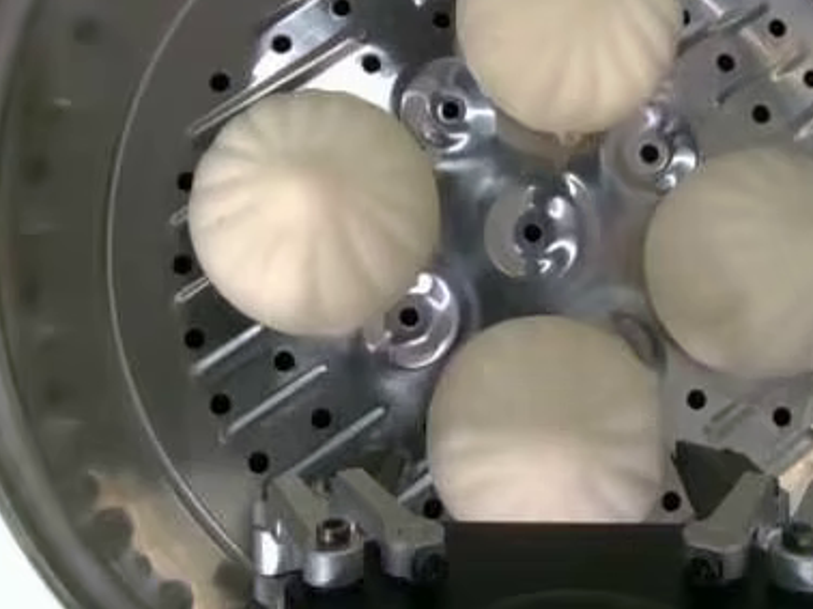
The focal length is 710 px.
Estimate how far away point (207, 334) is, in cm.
23.3
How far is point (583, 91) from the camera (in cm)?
22.1
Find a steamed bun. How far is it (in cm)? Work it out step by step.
Position in the image: (312, 216)
Edge pixels: (225, 298), (400, 123)
Size in the image = sqrt((400 - 225)^2 + (298 - 123)^2) = 247 px
Real size: about 7.2 cm
Depth = focal length * real size / size in the image = 710 * 7.2 / 247 = 20.7 cm
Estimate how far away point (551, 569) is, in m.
0.15
